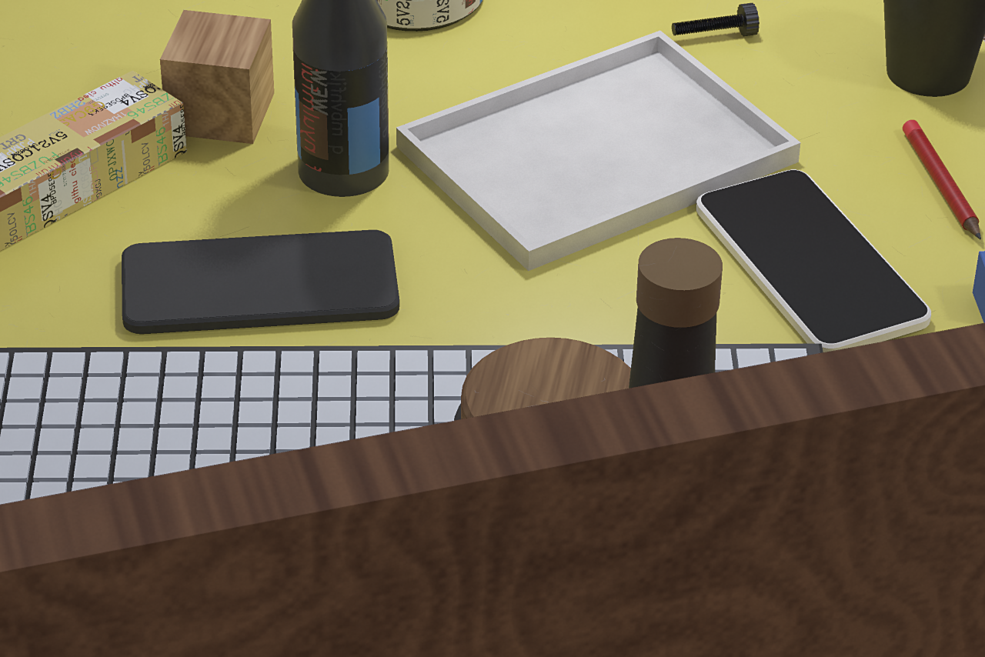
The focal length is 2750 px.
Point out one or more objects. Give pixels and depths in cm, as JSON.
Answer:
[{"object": "bolt", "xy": [739, 21], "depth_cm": 162.2}, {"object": "block", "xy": [220, 74], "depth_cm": 151.4}]

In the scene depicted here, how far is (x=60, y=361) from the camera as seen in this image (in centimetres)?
136.9

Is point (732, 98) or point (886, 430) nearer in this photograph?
point (886, 430)

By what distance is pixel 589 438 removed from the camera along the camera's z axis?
0.595 m

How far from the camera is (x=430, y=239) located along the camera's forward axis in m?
1.476

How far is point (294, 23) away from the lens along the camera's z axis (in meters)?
1.457

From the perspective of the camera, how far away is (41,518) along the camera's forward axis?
1.882 feet

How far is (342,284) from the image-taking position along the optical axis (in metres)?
1.433

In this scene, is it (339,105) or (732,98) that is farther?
(732,98)

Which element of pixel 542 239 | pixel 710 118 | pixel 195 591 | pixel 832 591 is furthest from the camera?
pixel 710 118

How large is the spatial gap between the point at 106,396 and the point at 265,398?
0.256ft

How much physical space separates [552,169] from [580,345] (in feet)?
1.148

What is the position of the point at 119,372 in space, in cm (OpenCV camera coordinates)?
(-18.5, 2.2, 136.3)

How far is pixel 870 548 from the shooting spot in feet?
2.078

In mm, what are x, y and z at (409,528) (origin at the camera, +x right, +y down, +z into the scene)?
(-18, 43, 587)

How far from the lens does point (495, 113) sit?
1561 mm

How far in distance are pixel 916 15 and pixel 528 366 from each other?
474 mm

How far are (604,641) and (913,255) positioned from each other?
874mm
